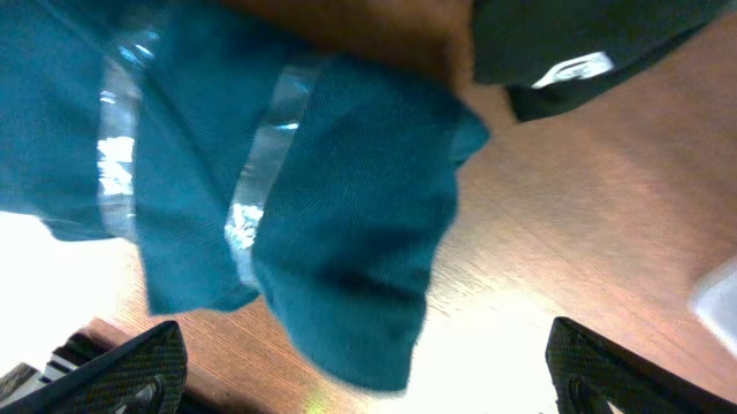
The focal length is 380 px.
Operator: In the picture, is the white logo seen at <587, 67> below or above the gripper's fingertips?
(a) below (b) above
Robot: (b)
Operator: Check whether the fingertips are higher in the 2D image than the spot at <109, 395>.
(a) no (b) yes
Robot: (b)
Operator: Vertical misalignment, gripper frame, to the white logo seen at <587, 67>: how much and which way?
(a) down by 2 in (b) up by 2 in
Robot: (b)
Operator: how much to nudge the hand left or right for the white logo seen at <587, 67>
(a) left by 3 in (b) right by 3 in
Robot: (b)
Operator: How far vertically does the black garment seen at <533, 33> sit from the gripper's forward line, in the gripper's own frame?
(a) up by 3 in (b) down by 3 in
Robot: (a)
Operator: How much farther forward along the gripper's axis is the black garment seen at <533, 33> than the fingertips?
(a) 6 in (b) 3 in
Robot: (b)
